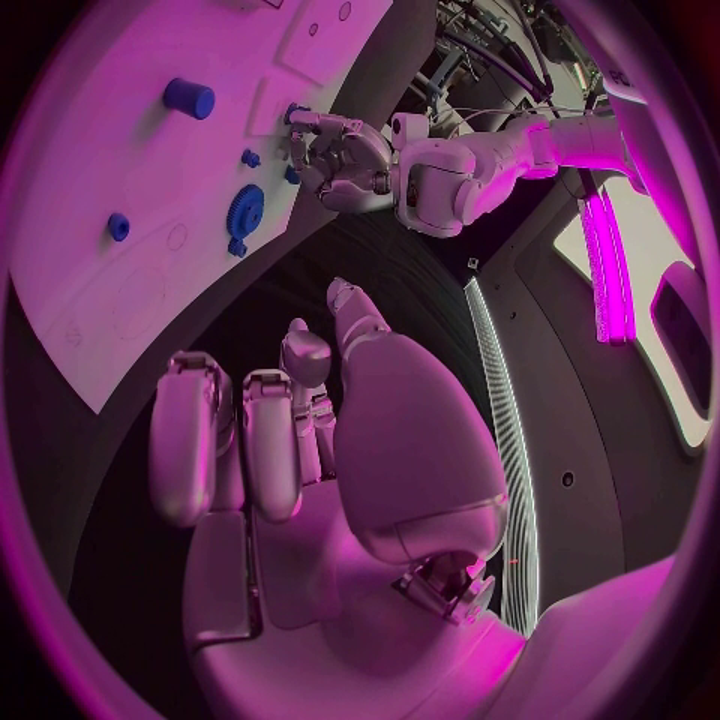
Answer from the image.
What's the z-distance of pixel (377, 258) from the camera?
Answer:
Roughly 150 centimetres from the viewpoint.
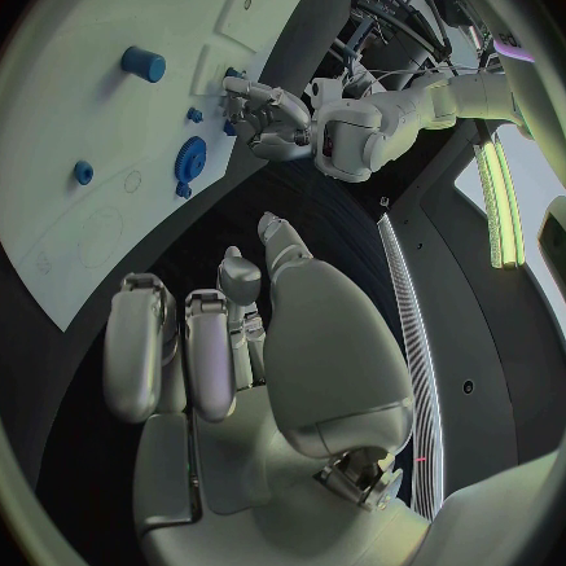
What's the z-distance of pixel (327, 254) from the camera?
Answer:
Roughly 133 centimetres from the viewpoint.
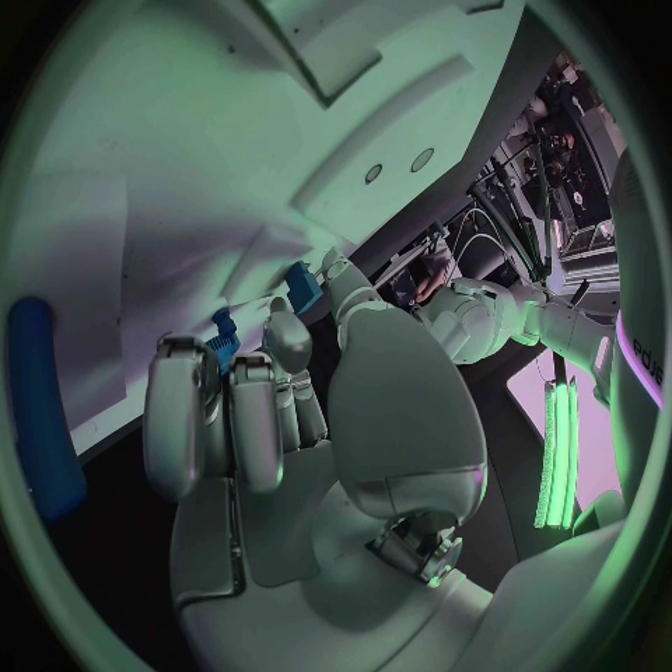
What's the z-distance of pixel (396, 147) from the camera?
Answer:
Roughly 8 centimetres from the viewpoint.
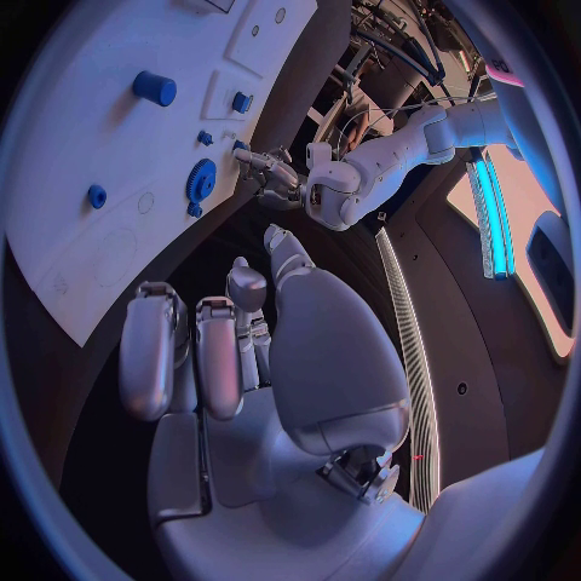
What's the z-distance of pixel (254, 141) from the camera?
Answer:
Roughly 32 centimetres from the viewpoint.
